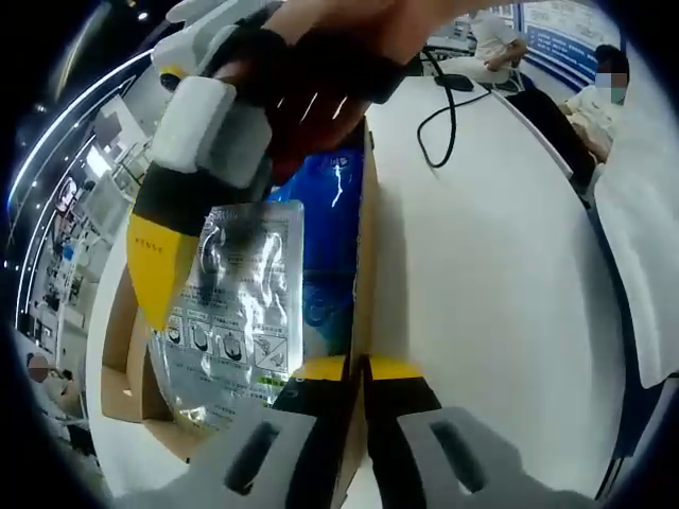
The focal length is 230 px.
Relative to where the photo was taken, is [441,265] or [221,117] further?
[441,265]

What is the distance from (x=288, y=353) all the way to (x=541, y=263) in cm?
24.4

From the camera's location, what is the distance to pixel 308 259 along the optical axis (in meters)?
0.148

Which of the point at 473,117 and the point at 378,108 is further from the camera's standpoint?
the point at 378,108

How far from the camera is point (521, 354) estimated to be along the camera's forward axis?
140 millimetres

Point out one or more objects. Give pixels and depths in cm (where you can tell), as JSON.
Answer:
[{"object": "silver pouch", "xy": [240, 306]}, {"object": "shoe box", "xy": [367, 244]}, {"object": "blue packet", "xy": [331, 244], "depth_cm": 15.1}]

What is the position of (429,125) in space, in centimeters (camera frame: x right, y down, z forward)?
(13.1, -22.6, 31.2)

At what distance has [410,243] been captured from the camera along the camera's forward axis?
21.5 centimetres

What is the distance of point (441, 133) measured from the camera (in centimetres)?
29.6

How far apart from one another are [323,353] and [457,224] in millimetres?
183

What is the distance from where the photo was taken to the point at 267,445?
0.046 m

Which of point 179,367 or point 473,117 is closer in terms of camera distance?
point 179,367

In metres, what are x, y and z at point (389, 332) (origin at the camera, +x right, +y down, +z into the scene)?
(0.033, 0.060, 0.180)

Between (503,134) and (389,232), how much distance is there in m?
0.297

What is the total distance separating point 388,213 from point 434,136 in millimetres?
177

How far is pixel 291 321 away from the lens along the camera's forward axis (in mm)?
114

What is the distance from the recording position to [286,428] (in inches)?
2.08

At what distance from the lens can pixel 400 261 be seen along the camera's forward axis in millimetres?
209
